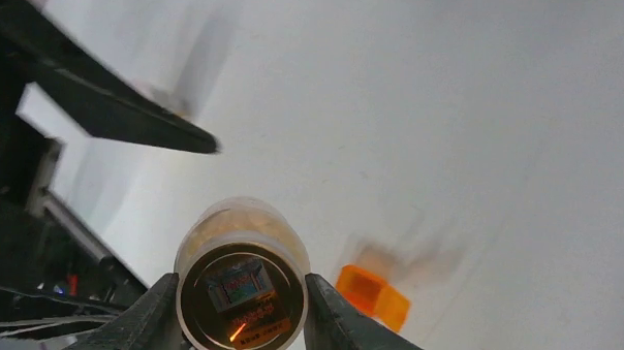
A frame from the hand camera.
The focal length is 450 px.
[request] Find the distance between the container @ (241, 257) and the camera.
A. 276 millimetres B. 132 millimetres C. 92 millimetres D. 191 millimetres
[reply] B.
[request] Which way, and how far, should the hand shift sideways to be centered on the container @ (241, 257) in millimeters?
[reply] Left by 1 millimetre
